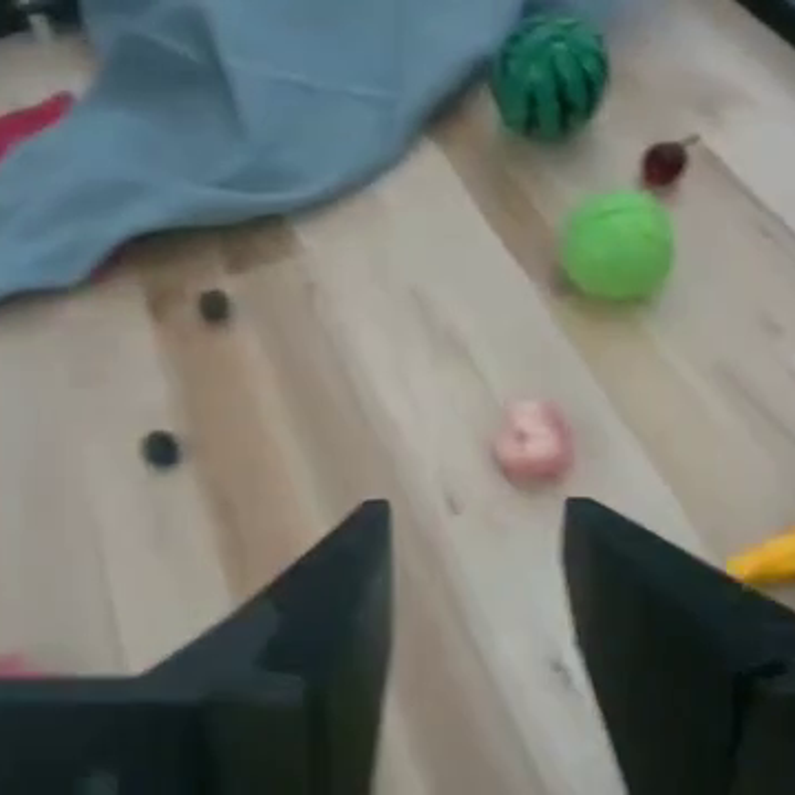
[request] Compute the up-down displacement of the grey cloth at column 232, row 111 from the gripper's pointing axis in the gripper frame. (in cm) Just the number. Use signs: + is up.
[reply] +6.8
[request] Along the gripper's axis, how far is the striped melon at column 550, row 76 ahead of the jaws? (in cm) Just the number.
[reply] 28.8
[request] Compute the distance along the gripper's forward axis from the finger tips to the grey cloth at column 232, row 111. (in cm) Just the number.
[reply] 33.5
[request] How much up-down offset separates the striped melon at column 550, row 76 from the TCP's approach line in the tool frame? (in cm) Just the number. Use signs: + is up.
[reply] +8.2
[request] Which way should you move, and how far in each direction, so you point directly at the green ball at column 619, row 244? (in cm) Just the number. Use signs: + is left and up.
[reply] (-7.9, +1.1)
[request] how much do we shift the wrist sideways to center the fingers on the striped melon at column 550, row 76
(in cm) Just the number. Count left as positive.
[reply] -5.7
[request] Given the gripper's current pointing direction, how far ahead of the fingertips is the green ball at column 619, row 244? (in cm) Just the number.
[reply] 21.9
